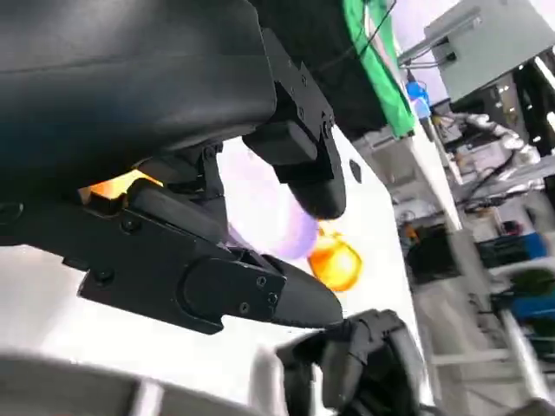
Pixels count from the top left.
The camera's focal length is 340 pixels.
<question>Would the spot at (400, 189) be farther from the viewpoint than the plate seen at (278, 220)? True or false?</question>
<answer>true</answer>
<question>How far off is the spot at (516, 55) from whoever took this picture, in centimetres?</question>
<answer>~119.4 cm</answer>
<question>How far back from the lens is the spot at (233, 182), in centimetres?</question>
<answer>~36.3 cm</answer>
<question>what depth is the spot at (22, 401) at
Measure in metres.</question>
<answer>~0.165 m</answer>
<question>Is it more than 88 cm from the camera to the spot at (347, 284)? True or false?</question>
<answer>false</answer>
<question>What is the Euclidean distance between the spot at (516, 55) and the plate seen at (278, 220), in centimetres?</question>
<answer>~127.5 cm</answer>
